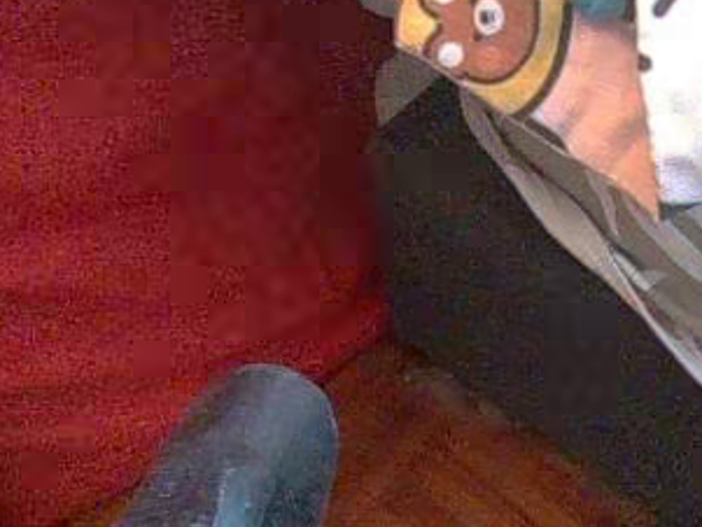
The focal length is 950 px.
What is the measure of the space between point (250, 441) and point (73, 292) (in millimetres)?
466

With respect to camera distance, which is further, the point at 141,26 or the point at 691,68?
the point at 141,26

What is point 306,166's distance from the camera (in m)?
0.601

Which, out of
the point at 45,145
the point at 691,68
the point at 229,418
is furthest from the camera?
the point at 45,145

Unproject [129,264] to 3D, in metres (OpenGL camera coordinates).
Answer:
(-0.120, -0.002, -0.540)

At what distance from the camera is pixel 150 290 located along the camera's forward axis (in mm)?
557

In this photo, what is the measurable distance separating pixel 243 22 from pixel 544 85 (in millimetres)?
218

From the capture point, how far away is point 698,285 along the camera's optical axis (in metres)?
0.405

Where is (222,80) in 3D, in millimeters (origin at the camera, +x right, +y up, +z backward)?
(-67, 95, -528)

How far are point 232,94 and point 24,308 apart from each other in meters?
0.157

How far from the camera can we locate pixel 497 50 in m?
0.356

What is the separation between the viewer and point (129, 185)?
0.517 metres

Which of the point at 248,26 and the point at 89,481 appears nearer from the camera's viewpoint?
the point at 248,26

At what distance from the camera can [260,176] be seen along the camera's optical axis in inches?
22.67

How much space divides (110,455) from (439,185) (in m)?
0.271

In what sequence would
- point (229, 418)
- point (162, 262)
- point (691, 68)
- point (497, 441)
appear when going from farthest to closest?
point (497, 441) > point (162, 262) > point (691, 68) > point (229, 418)

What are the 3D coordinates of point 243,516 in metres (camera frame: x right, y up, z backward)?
(-0.008, -0.019, -0.070)

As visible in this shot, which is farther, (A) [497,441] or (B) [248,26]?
(A) [497,441]

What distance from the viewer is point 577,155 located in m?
0.362

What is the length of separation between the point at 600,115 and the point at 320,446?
11.38 inches

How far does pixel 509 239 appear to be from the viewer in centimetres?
49.0

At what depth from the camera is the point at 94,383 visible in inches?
22.19

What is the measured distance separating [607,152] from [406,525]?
1.169ft
